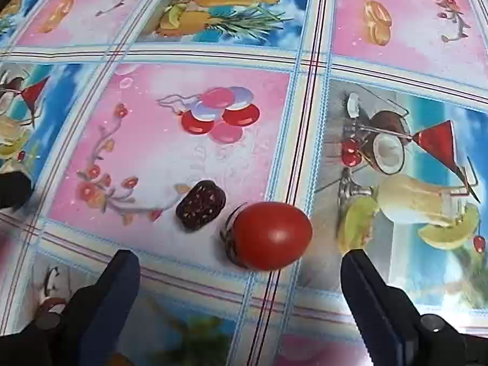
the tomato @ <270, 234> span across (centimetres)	3.7
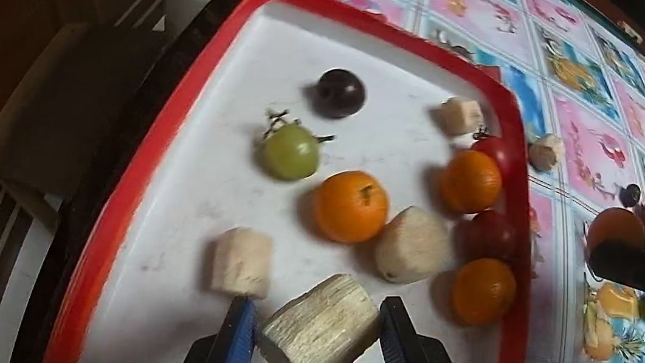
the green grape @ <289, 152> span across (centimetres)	2.8
